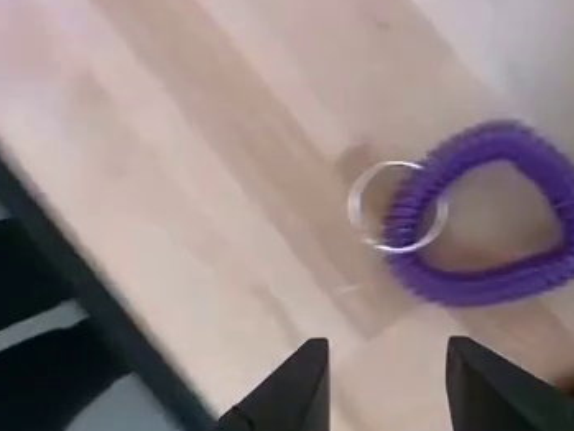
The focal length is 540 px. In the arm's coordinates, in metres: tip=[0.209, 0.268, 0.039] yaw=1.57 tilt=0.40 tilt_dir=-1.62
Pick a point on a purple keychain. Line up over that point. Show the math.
Purple keychain: pixel (492, 231)
Going straight down, the gripper lands at: (446, 294)
Gap right in the picture ≈ 0.010 m
Gap up in the picture ≈ 0.018 m
Picture right, in the arm's axes = (cos(yaw), sin(yaw)) = (cos(1.57), sin(1.57)) = (0.001, 1.000)
Picture up, in the arm's axes = (-sin(yaw), cos(yaw)) = (-1.000, 0.001)
Move = gap right × picture right + gap up × picture up = 0.010 × (0.001, 1.000) + 0.018 × (-1.000, 0.001) = (-0.018, 0.010) m
New position = tip + move = (0.209, 0.268) + (-0.018, 0.010) = (0.191, 0.278) m
Distance to move = √((-0.018)² + 0.010²) = 0.021 m
Lined up before moving (within 0.02 m)? 0.021 ≥ 0.02, so no
